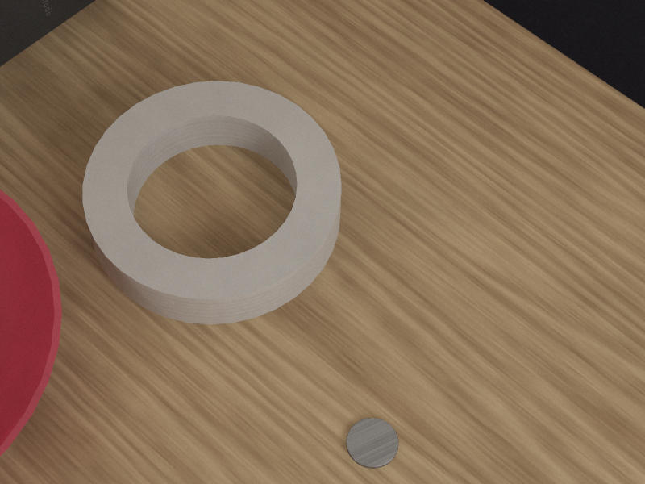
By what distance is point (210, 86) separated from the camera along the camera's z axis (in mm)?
600

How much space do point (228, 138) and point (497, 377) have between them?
170mm

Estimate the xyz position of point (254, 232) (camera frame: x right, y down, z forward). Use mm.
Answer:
(-31, -4, 588)

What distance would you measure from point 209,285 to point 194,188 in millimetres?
70

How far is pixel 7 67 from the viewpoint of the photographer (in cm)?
63.5

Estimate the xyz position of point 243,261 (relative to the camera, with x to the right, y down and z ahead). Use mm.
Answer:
(-34, 9, 553)

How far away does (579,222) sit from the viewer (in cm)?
59.2

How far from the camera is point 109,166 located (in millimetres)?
577

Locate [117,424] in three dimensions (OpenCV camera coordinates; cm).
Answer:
(-8.7, 7.7, 54.0)

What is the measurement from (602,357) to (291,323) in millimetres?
137

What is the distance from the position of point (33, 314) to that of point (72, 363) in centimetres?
3.0

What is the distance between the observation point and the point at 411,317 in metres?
0.566

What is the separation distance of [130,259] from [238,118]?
0.285ft

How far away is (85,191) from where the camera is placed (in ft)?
1.870

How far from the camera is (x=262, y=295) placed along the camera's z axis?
0.552 meters

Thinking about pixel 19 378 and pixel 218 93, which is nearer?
pixel 19 378

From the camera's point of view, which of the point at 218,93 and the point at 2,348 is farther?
the point at 218,93

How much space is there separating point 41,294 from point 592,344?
0.238 meters

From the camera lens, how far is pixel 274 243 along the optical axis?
55.7 cm

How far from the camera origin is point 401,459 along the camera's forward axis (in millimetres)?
533
